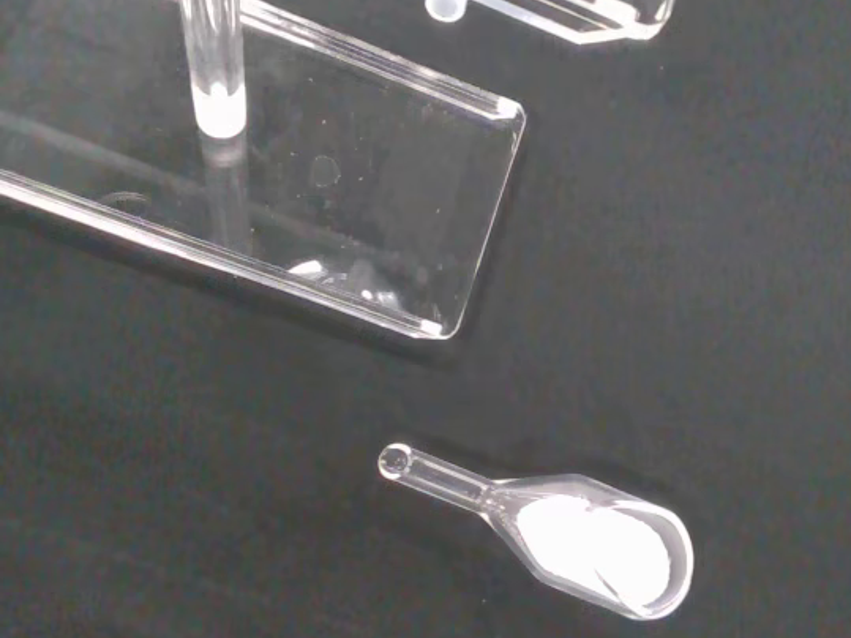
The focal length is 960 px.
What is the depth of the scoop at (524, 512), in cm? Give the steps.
Real size ≈ 10.7 cm
Edges: (382, 453), (688, 581)
Size in the image = √((688 - 382)² + (581 - 453)²) = 332 px
Depth = focal length · real size / size in the image = 960 · 10.7 / 332 = 30.9 cm
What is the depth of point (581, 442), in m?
0.332
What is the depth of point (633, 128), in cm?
37.6
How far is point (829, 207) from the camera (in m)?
0.386
